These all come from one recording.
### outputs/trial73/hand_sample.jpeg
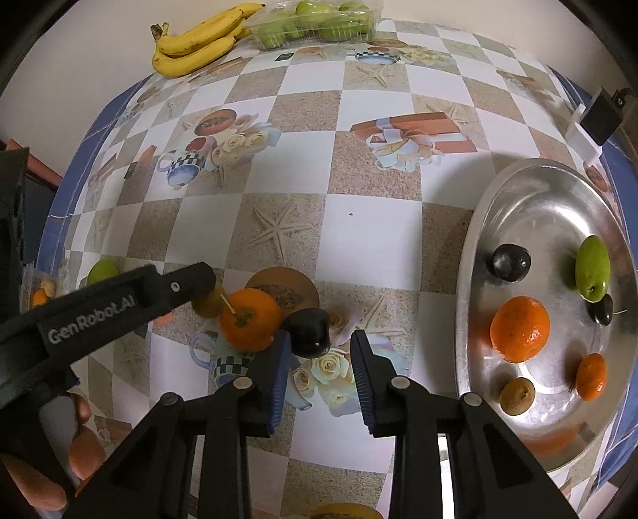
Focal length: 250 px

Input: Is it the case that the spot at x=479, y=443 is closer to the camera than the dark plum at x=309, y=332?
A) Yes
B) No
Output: A
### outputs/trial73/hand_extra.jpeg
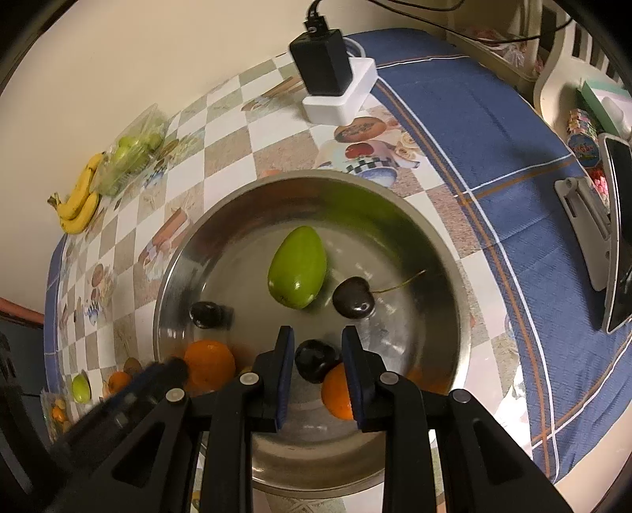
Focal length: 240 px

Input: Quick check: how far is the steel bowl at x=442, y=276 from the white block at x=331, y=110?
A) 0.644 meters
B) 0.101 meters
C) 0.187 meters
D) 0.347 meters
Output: C
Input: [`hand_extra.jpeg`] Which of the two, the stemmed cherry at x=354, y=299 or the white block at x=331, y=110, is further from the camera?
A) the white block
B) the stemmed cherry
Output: A
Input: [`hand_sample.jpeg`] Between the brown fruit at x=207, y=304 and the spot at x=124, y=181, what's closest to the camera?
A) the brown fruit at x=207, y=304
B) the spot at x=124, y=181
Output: A
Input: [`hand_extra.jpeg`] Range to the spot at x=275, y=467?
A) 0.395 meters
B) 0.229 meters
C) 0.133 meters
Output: C
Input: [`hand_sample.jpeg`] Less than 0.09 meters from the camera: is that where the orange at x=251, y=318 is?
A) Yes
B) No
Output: B
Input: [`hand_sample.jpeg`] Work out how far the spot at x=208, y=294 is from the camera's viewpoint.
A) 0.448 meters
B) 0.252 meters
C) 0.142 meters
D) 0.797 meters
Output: C
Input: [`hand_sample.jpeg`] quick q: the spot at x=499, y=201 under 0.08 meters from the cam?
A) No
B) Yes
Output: A
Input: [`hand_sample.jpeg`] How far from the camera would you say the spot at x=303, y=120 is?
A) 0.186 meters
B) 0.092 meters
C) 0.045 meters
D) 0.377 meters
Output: A
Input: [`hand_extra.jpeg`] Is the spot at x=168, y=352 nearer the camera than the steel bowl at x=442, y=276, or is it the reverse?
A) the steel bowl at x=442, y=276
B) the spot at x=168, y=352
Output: A
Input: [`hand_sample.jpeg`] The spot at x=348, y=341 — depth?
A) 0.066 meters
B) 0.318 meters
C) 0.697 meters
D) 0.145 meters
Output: D
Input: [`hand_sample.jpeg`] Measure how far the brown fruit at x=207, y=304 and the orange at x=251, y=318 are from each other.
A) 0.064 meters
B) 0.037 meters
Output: B
